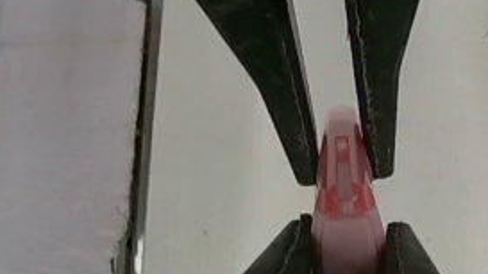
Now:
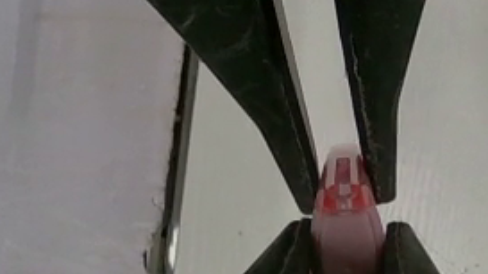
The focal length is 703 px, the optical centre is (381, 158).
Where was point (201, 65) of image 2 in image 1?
[158, 78]
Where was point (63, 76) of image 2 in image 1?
[23, 99]
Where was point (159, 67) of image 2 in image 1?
[119, 83]
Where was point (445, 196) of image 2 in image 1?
[395, 179]
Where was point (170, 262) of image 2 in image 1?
[136, 271]
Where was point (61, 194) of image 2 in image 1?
[25, 211]
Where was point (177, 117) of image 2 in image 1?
[138, 130]
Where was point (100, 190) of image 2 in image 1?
[65, 204]
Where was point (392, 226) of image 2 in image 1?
on the gripper
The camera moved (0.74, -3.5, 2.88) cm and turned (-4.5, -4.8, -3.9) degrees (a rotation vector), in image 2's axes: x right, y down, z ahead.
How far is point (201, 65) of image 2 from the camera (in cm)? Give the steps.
Match in image 1: (158, 78)
Lens distortion: small
Corrected for the turn = (158, 78) rotated by (4.5, 4.8, 3.9) degrees = (227, 11)
Parallax in y = 11 − 65 = -54 px
Pixels from centre = 11 − 158 = -147 px
Depth = (focal length × move down − pixels from centre × move ahead) / parallax = (703 × (-3.5) − (-147) × 2.88) / (-54) = (-2460.5 − (-423.36)) / (-54) = -2037.14 / (-54) = 37.7 cm
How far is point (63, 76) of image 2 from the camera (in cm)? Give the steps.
Match in image 1: (23, 99)
Lens distortion: small
Corrected for the turn = (23, 99) rotated by (4.5, 4.8, 3.9) degrees = (97, 25)
Parallax in y = 25 − 76 = -51 px
Pixels from centre = 25 − 158 = -133 px
Depth = (focal length × move down − pixels from centre × move ahead) / parallax = (703 × (-3.5) − (-133) × 2.88) / (-51) = (-2460.5 − (-383.04)) / (-51) = -2077.46 / (-51) = 40.7 cm
